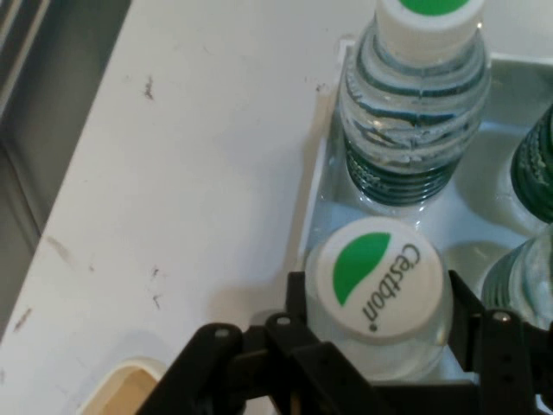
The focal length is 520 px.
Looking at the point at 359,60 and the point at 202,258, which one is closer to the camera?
the point at 359,60

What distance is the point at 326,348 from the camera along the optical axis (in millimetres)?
114

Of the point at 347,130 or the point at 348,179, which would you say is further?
the point at 348,179

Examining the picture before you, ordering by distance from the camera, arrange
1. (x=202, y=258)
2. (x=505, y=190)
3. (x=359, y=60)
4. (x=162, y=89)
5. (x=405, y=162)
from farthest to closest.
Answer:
(x=162, y=89), (x=202, y=258), (x=505, y=190), (x=405, y=162), (x=359, y=60)

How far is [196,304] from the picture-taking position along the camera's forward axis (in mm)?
345

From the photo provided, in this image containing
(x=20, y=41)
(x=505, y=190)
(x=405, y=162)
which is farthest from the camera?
(x=20, y=41)

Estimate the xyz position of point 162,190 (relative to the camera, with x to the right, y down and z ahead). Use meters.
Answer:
(-0.080, -0.011, 0.367)

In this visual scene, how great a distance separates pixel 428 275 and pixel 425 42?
0.227 feet

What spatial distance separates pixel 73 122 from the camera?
2.336 feet

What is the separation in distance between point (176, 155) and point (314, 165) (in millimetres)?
99

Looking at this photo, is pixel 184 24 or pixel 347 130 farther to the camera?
pixel 184 24

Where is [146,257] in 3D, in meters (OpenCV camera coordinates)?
(-0.089, 0.035, 0.359)

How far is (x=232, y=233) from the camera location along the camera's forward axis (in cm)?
35.1

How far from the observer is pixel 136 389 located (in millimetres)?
337

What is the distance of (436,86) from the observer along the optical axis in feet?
0.597

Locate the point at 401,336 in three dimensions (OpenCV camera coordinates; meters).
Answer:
(0.033, 0.035, 0.141)

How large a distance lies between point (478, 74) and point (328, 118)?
0.305ft

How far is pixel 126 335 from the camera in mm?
350

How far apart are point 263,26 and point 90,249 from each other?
202 millimetres

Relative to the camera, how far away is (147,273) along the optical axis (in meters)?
0.356

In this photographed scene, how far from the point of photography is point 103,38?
71.5 centimetres

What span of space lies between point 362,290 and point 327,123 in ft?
0.455

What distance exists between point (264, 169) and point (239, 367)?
0.238 meters
